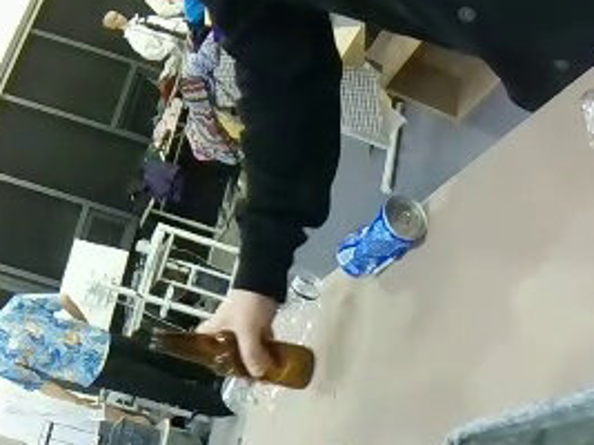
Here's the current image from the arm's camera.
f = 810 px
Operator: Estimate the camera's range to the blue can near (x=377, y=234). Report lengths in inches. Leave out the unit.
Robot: 33.2
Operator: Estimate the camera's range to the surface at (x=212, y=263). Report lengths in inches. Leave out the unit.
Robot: 232.4
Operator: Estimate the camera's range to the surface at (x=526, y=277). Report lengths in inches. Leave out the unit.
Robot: 24.3
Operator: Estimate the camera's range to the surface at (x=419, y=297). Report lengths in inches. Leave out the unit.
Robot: 31.3
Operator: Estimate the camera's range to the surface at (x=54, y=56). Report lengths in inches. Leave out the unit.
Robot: 270.8
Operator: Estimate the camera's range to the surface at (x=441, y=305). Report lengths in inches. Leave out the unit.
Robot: 29.2
